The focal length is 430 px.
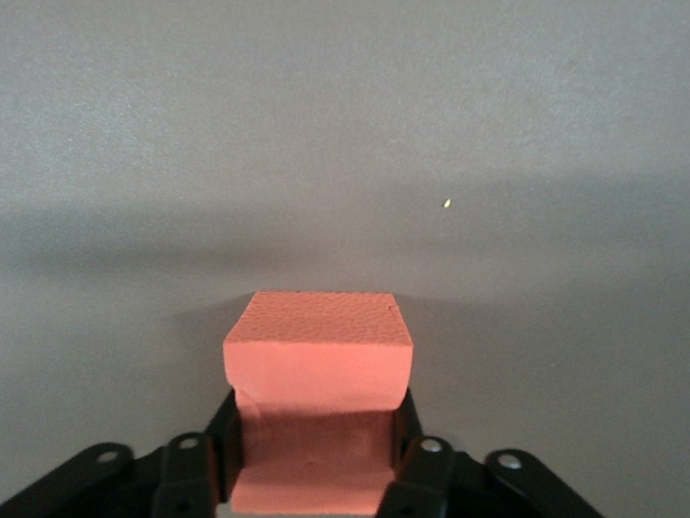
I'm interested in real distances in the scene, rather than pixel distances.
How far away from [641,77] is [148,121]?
0.20 meters

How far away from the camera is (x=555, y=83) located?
166 millimetres

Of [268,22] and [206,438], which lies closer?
[206,438]

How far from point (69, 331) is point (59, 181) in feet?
0.21

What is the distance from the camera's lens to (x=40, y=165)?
17.0 centimetres

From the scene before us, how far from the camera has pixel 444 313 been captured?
0.18m

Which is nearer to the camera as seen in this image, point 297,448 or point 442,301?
point 297,448

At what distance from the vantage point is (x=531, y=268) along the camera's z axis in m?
0.18

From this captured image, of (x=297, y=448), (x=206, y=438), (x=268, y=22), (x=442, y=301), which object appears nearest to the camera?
(x=206, y=438)

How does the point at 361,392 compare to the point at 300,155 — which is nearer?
the point at 361,392

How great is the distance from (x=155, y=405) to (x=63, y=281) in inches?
2.65

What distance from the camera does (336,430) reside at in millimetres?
137

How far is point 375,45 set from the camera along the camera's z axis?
0.16 meters

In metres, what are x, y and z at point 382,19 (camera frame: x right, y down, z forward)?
(0.014, -0.091, 0.161)

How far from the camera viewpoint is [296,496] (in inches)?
5.54

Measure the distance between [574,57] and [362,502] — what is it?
0.18 metres

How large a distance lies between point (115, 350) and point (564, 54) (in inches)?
8.77

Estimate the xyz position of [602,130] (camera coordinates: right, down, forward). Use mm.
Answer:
(104, -52, 170)

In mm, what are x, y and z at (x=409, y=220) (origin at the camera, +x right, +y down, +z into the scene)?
(27, -16, 176)

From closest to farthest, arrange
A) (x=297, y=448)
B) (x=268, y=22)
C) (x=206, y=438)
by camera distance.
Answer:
(x=206, y=438)
(x=297, y=448)
(x=268, y=22)

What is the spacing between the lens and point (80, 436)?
195 mm

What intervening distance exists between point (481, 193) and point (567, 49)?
0.06 metres

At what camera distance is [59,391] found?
0.19 meters
